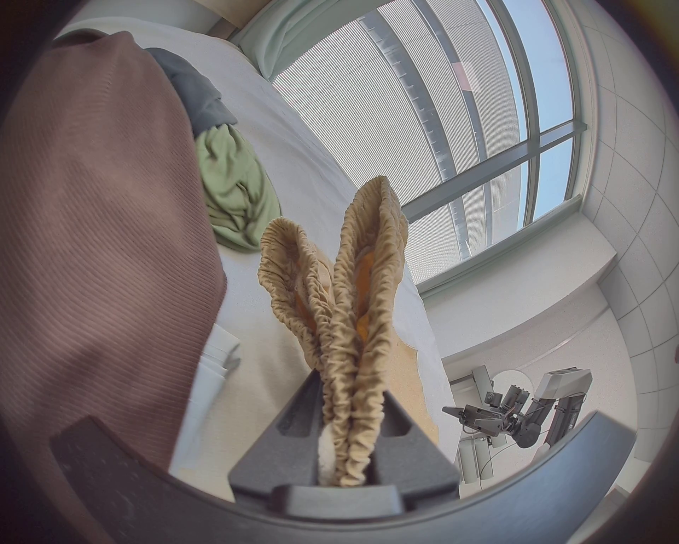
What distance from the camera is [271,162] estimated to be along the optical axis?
0.263 metres

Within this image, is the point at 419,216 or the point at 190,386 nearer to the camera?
the point at 190,386

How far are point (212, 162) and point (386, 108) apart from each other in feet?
3.902

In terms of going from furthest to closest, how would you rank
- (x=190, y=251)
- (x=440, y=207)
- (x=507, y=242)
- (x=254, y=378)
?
1. (x=507, y=242)
2. (x=440, y=207)
3. (x=254, y=378)
4. (x=190, y=251)

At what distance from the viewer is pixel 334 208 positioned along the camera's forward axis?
1.438ft

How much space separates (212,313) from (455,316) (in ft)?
7.317

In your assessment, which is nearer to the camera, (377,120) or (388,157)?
(377,120)

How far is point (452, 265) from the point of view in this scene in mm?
1897

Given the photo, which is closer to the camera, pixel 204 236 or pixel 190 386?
pixel 190 386

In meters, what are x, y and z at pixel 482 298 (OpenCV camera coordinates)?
(1.576, 0.283, 1.688)

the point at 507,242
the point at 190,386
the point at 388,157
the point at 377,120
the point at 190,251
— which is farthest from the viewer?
the point at 507,242

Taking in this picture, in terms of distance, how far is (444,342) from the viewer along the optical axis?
1.766 meters

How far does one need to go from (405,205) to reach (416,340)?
1213mm

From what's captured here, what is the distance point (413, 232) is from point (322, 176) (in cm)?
125.4

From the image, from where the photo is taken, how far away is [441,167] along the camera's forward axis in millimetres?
1177

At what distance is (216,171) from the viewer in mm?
119

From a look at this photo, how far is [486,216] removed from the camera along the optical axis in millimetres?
1429

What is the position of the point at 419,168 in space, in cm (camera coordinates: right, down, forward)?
(59.7, -77.2, 118.2)

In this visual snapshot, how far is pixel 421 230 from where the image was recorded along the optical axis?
1520mm

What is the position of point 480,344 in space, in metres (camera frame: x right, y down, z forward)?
(1.513, 0.768, 1.583)

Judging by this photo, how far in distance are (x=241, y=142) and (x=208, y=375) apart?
196 millimetres

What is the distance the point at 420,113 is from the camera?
857 millimetres

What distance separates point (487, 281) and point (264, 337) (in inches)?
92.18
